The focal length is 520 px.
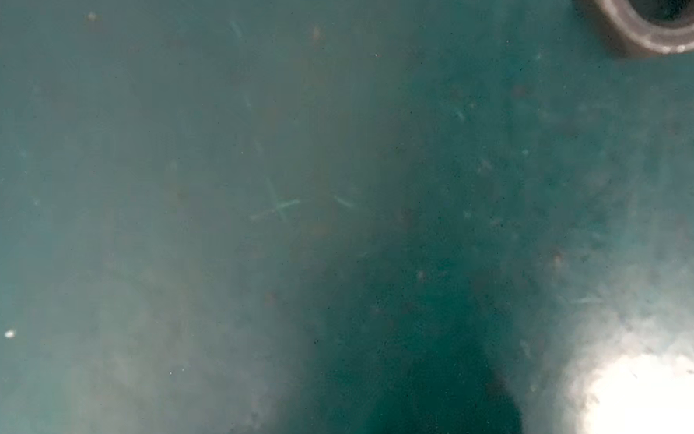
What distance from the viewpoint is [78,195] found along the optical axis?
0.329 feet

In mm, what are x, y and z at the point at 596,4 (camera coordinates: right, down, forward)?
(35, -28, 68)

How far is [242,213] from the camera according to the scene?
0.310 ft

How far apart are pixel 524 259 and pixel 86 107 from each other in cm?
7.7

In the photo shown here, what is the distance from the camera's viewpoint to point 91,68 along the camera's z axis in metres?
0.10

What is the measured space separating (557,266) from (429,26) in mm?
43

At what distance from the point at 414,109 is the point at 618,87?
1.30 inches

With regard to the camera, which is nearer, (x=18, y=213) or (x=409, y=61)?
(x=409, y=61)

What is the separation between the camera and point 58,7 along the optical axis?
0.09m

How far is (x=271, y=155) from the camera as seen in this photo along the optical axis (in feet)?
0.30

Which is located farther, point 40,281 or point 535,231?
point 40,281

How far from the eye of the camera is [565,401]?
8.9 cm

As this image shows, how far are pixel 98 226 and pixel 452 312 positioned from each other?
6.3cm

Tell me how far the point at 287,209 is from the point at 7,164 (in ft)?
0.16

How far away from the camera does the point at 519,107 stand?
0.263ft

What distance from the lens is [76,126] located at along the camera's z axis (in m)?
0.10

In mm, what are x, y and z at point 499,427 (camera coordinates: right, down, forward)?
(28, 35, 93)

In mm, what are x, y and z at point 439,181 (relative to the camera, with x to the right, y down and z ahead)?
(16, -6, 86)

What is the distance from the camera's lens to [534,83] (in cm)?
7.9

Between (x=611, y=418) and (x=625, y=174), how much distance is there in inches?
1.63
